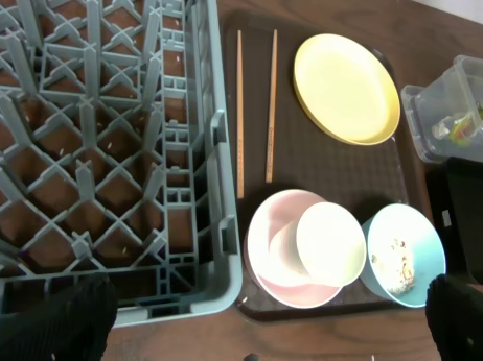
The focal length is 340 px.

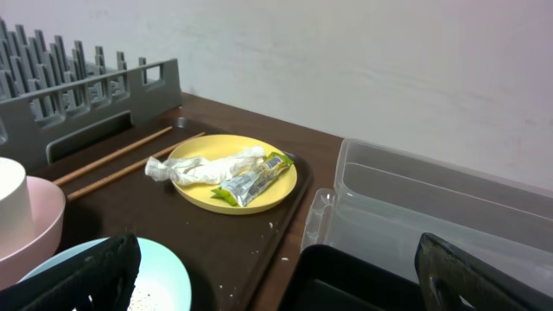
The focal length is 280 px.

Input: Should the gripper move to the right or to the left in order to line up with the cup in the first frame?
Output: right
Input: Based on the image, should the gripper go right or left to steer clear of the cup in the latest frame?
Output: right
